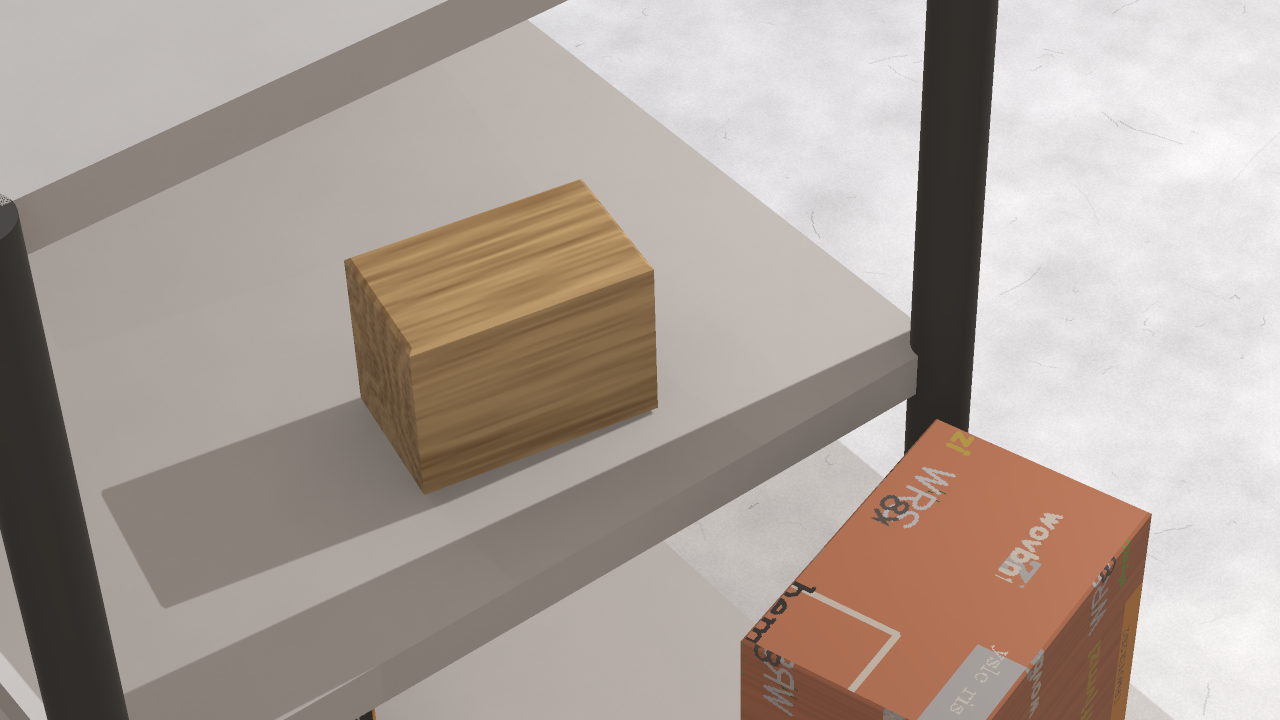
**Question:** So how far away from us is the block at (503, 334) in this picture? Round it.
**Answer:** That's 73cm.

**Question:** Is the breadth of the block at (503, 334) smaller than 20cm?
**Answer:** Yes

